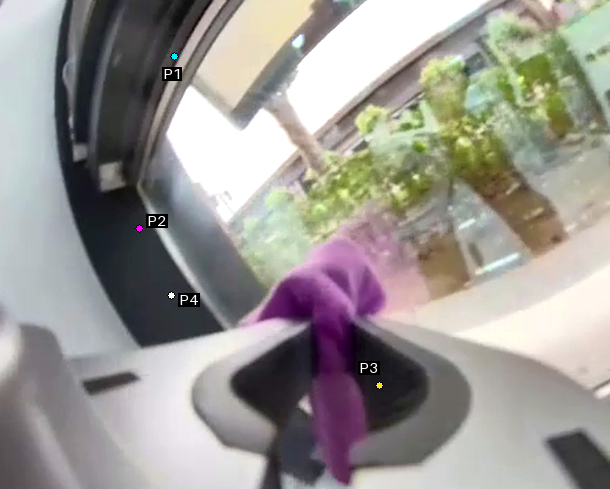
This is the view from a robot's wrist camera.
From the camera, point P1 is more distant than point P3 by 6 cm.
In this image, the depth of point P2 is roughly 29 cm.
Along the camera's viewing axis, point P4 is 29 cm out.
